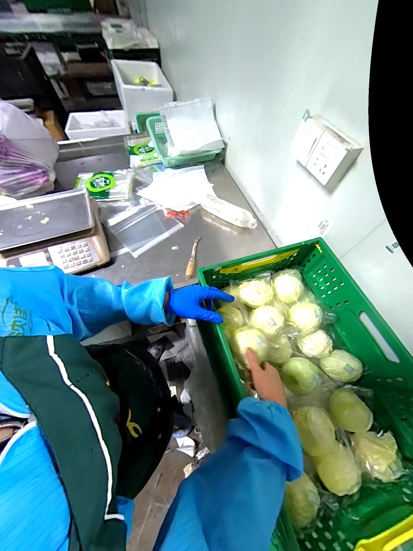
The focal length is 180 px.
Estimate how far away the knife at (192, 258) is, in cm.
70.7
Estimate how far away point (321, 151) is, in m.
0.462
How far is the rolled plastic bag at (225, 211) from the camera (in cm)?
79.1
